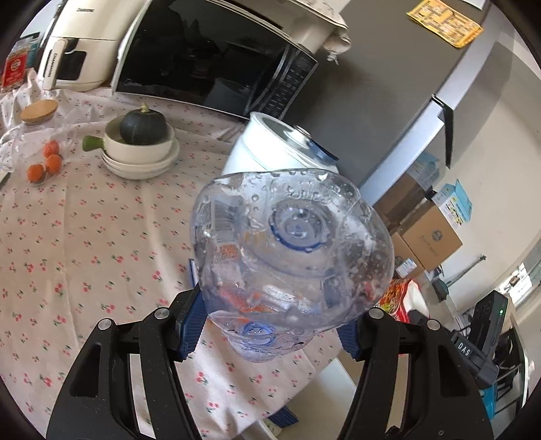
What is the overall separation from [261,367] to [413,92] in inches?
28.23

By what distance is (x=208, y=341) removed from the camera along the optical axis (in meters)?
0.22

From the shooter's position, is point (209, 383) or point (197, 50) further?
point (197, 50)

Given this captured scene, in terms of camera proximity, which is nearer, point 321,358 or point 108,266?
point 108,266

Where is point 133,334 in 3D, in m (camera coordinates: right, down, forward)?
(-0.057, 0.047, 0.064)

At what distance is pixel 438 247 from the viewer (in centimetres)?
94.9

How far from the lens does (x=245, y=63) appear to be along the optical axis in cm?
37.9

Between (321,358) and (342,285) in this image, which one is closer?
(342,285)

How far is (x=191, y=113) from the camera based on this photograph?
45.2 cm

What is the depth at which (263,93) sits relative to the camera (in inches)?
18.22

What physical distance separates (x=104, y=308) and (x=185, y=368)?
4.91 inches

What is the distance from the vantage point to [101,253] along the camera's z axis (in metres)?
0.22

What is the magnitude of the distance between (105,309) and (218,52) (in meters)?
0.50

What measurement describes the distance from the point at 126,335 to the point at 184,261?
23.7cm

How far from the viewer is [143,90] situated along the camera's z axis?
0.31m

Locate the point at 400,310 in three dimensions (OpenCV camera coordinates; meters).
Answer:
(0.151, 0.104, 0.191)

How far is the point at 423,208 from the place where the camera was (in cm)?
102.5
